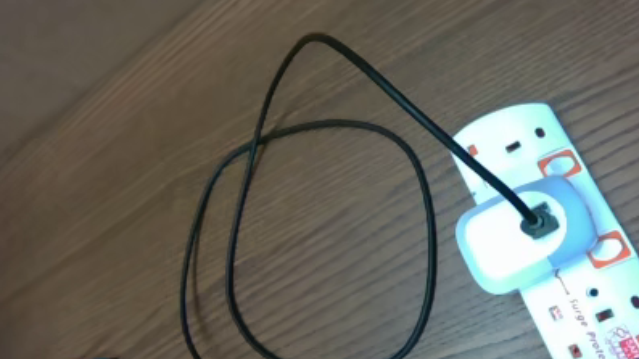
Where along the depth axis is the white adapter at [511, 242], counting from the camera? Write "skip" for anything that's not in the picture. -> 266 millimetres
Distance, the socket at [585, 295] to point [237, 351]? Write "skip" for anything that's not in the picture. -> 260 millimetres
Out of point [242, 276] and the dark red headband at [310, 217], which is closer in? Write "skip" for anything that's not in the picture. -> skip
